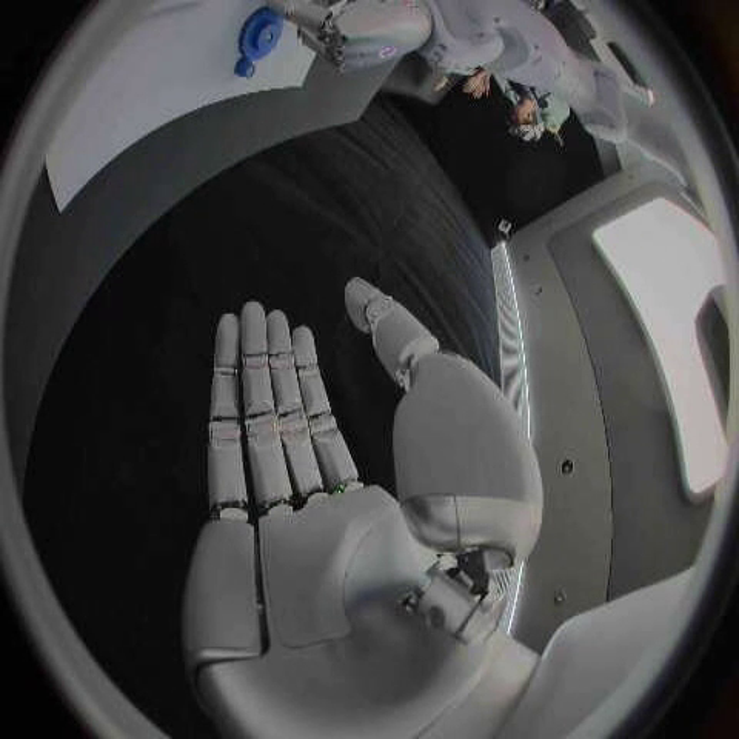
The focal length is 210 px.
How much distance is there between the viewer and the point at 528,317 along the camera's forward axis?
190.2 cm

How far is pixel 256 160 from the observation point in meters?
0.283

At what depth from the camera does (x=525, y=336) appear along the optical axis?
1.850 meters

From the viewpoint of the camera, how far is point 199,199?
0.213m

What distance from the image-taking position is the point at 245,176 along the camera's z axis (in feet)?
0.879

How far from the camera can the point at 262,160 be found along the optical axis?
0.292m

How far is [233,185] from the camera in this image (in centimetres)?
25.2

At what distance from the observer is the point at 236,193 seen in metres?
0.256

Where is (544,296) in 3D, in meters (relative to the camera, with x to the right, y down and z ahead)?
(2.086, -0.670, 1.807)

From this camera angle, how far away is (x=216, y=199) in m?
0.232
